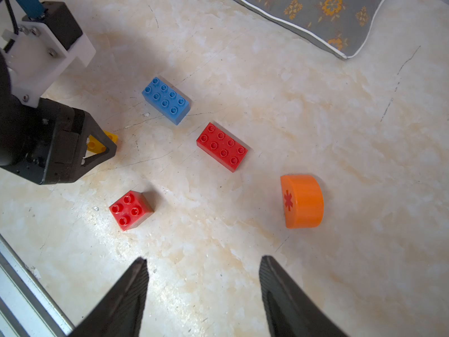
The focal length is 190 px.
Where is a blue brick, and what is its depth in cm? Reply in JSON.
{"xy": [169, 102], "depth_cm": 26.9}
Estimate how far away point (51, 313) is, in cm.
23.4
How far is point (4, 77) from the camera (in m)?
0.089
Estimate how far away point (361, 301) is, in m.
0.231
